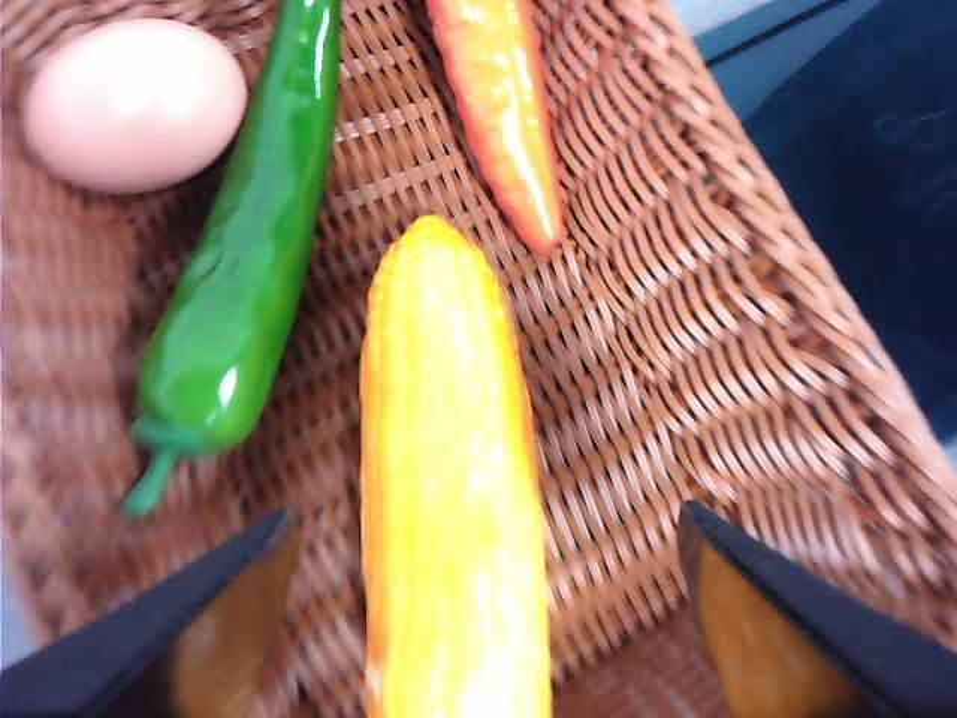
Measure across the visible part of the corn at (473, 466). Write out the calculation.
True size ≈ 4.6 cm
Edges: (361, 470), (537, 465)
Size in pixels = √((537 - 361)² + (470 - 465)²) = 176 px
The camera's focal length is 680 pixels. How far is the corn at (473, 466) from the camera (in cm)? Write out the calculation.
Distance from the camera = focal length × true size / size in pixels = 680 × 4.6 / 176 = 17.8 cm
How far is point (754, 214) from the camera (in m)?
0.177
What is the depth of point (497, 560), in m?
0.159
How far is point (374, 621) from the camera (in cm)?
16.3
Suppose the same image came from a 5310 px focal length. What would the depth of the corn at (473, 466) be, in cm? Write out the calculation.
Distance from the camera = focal length × true size / size in pixels = 5310 × 4.6 / 176 = 138.8 cm
